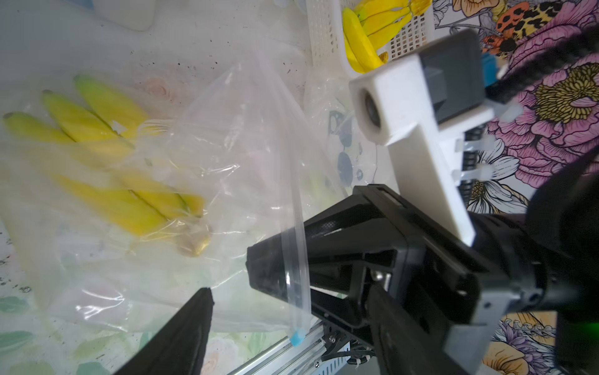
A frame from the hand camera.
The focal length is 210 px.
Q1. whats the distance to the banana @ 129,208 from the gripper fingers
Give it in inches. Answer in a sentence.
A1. The fingertips are 9.7 inches from the banana @ 129,208.

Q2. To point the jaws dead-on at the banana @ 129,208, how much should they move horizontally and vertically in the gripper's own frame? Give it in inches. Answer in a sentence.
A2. Aligning the claw with the banana @ 129,208 in the end effector's frame takes 7.6 inches to the left and 2.0 inches down.

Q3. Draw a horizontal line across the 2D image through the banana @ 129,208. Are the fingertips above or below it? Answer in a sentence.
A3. In the 2D image, the fingertips are below the banana @ 129,208.

